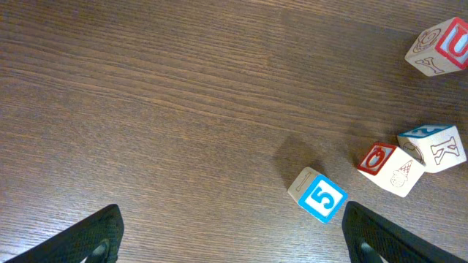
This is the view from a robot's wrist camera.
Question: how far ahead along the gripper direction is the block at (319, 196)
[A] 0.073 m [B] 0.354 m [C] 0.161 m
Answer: [A] 0.073 m

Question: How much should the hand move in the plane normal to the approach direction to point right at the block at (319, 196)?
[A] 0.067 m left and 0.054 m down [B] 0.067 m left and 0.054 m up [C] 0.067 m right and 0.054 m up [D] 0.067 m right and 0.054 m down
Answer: [D] 0.067 m right and 0.054 m down

